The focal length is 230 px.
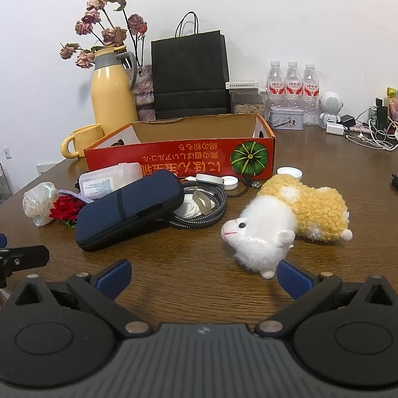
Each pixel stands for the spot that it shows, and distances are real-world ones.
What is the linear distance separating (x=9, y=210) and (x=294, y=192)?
0.529 m

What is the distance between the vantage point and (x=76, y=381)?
0.104 ft

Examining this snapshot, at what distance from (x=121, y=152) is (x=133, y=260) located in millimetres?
204

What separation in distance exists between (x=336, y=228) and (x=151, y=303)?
189 mm

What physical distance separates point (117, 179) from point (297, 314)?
0.935 ft

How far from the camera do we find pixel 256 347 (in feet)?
0.153

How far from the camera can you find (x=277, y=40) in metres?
0.624

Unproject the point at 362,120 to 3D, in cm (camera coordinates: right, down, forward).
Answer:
(61.2, -30.2, 66.5)

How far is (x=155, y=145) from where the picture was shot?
35.1cm

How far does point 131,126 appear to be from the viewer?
0.562 meters

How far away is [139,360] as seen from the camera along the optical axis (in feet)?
0.137

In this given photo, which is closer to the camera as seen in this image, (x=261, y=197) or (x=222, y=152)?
(x=261, y=197)

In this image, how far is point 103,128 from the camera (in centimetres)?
64.4

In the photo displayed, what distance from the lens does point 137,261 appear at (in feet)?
0.748

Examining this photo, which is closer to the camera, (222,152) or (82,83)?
(222,152)

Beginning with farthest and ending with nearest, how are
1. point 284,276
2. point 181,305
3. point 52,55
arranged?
point 52,55 → point 181,305 → point 284,276

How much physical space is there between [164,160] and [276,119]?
451mm

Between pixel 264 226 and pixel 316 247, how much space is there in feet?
0.262

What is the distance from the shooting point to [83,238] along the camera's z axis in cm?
23.8

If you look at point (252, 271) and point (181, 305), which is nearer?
point (181, 305)

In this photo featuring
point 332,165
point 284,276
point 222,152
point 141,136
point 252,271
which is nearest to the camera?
point 284,276

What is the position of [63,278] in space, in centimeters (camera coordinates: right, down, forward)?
(-14.9, 8.6, 20.8)

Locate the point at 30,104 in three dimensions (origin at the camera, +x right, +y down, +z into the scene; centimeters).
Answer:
(-101.1, -56.7, 100.0)
